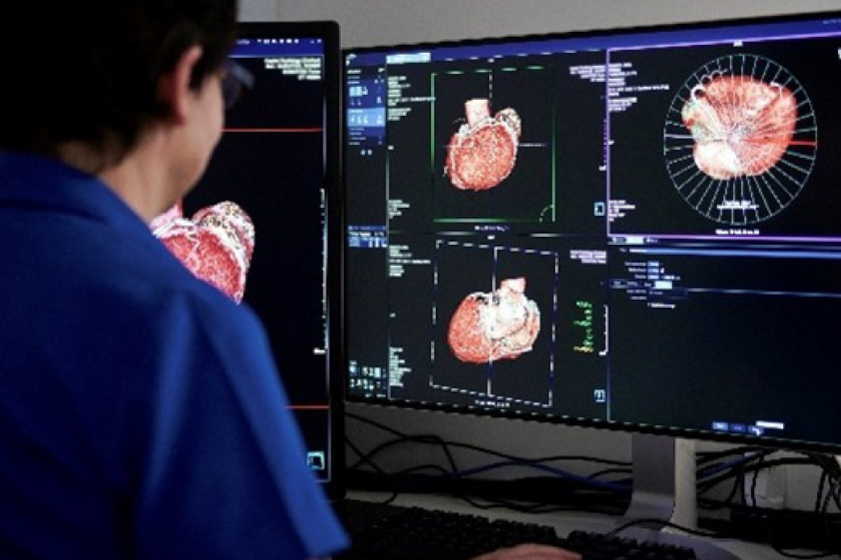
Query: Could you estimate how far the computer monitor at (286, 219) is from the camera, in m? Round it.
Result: ~2.0 m
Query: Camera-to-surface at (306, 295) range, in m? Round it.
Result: ~2.0 m
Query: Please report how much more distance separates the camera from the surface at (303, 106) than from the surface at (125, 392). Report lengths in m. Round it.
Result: ~0.8 m
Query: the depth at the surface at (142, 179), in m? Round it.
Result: ~1.3 m
